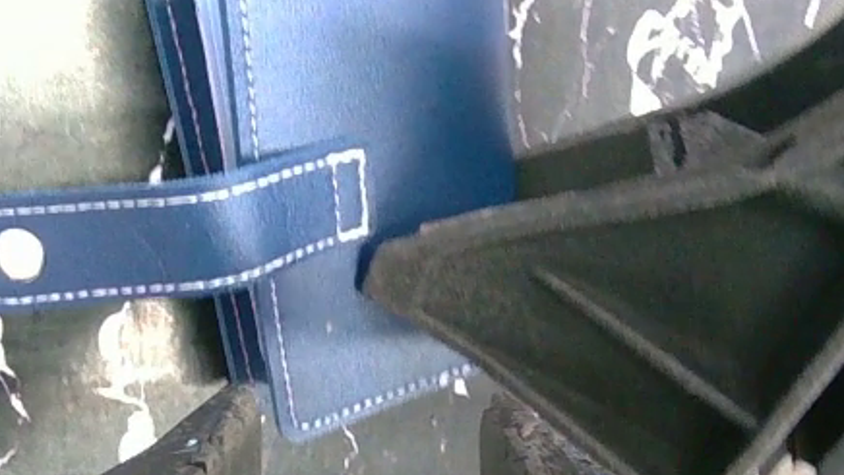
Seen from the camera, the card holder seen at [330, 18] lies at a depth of 15.5 cm.
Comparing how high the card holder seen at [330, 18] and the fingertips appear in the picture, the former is higher.
